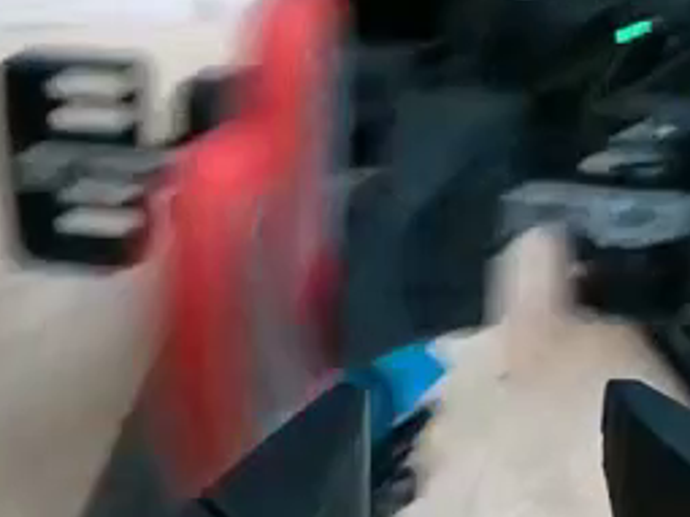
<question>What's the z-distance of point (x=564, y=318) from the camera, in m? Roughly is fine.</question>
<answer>It's about 0.59m away.</answer>
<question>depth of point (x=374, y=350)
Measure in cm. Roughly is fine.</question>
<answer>About 16cm.</answer>
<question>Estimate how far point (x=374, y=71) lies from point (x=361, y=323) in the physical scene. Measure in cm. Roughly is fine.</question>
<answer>Roughly 8cm.</answer>
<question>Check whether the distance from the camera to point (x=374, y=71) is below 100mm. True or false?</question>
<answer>false</answer>
